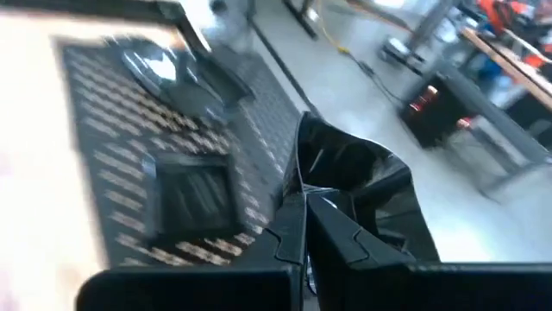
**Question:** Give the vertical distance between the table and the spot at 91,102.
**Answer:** ~136 millimetres

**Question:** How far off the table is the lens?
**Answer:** ~324 millimetres

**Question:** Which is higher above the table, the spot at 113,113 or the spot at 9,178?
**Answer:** The spot at 113,113

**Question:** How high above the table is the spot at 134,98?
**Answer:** ~137 millimetres

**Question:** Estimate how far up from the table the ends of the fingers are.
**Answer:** ~242 millimetres

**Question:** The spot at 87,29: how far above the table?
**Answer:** ~0 millimetres

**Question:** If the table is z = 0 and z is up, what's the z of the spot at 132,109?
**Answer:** ~136 millimetres

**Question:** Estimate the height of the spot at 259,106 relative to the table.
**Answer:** ~134 millimetres

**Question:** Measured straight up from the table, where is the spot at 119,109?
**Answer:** ~136 millimetres

